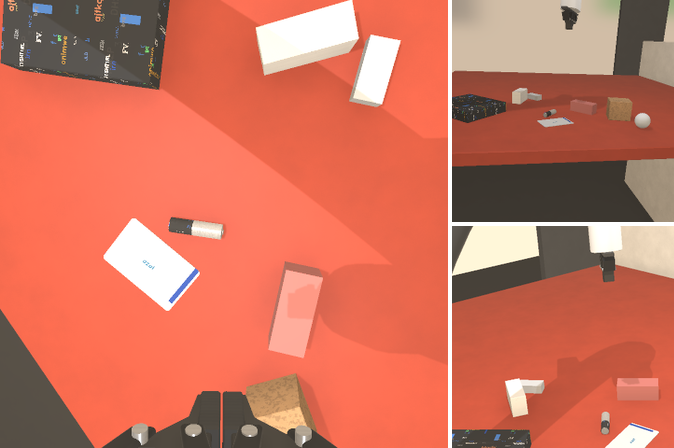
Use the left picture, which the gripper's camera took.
What is the current distance between the fingertips and the block at pixel column 294, row 309? (in millimeters) Digits only.
Answer: 221
If I wanted my jaws lined up with the box at pixel column 280, row 403, how far would I slide sideways? (in millimeters)
Answer: right 51
Give the sideways, vertical and forward/back distances from the fingertips to the battery at pixel column 196, row 228. (in millimeters)
Answer: left 24, up 30, forward 233
